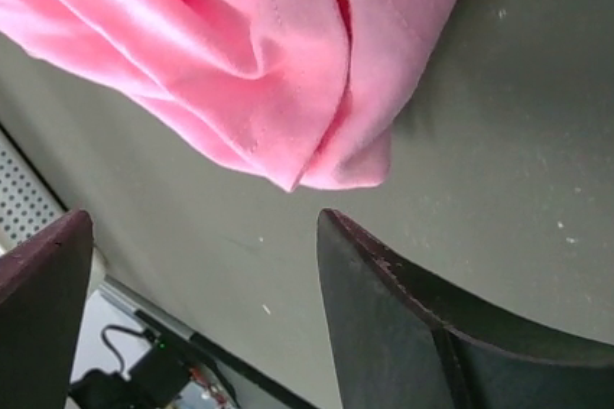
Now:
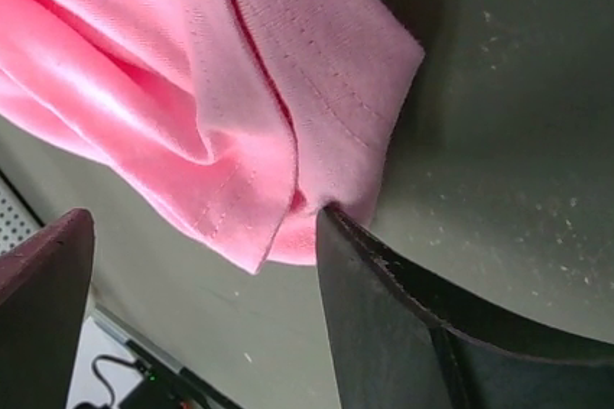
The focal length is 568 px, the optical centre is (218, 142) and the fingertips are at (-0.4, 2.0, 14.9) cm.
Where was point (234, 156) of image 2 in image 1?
[281, 72]
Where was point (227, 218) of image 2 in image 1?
[269, 131]
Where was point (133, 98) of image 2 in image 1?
[183, 17]
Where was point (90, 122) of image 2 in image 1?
[138, 43]
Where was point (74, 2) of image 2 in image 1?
out of view
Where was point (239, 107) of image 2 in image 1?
[296, 8]
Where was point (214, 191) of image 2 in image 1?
[258, 105]
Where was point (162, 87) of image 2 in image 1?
[210, 6]
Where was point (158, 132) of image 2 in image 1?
[207, 49]
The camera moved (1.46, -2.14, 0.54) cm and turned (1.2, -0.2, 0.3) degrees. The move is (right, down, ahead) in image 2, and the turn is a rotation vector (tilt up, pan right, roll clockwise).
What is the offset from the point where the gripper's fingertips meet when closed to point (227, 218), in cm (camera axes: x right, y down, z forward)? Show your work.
Same point in image 1: (269, 131)
Lens distortion: small
Without the rotation = (269, 131) rotated by (-1.2, 0.2, -0.3) degrees = (271, 143)
Parallax in y = 143 - 218 = -75 px
Pixels from centre = 143 - 142 = 1 px
Depth = (focal length * move down - pixels from centre * move ahead) / parallax = (568 * (-2.14) - 1 * 0.54) / (-75) = (-1215.52 - 0.54) / (-75) = -1216.06 / (-75) = 16.2 cm
Right of the camera = (x - centre x) * depth / focal length = (227 - 218) * 16.2 / 568 = 0.3 cm
Down from the camera = (y - centre y) * depth / focal length = (218 - 142) * 16.2 / 568 = 2.2 cm
Offset = (right, down, depth) - fingertips = (0.3, 2.2, 16.2) - (-0.4, 2.0, 14.9) = (0.7, 0.2, 1.3) cm
Would closing now pinch that exact spot? maybe
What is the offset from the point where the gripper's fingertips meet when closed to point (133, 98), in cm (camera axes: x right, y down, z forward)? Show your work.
Same point in image 1: (183, 17)
Lens distortion: small
Without the rotation = (183, 17) rotated by (-1.2, 0.2, -0.3) degrees = (185, 30)
Parallax in y = 30 - 98 = -68 px
Pixels from centre = 30 - 142 = -112 px
Depth = (focal length * move down - pixels from centre * move ahead) / parallax = (568 * (-2.14) - (-112) * 0.54) / (-68) = (-1215.52 - (-60.48)) / (-68) = -1155.04 / (-68) = 17.0 cm
Right of the camera = (x - centre x) * depth / focal length = (133 - 218) * 17.0 / 568 = -2.5 cm
Down from the camera = (y - centre y) * depth / focal length = (98 - 142) * 17.0 / 568 = -1.3 cm
Offset = (right, down, depth) - fingertips = (-2.5, -1.3, 17.0) - (-0.4, 2.0, 14.9) = (-2.1, -3.3, 2.1) cm
Would closing now pinch that exact spot? no
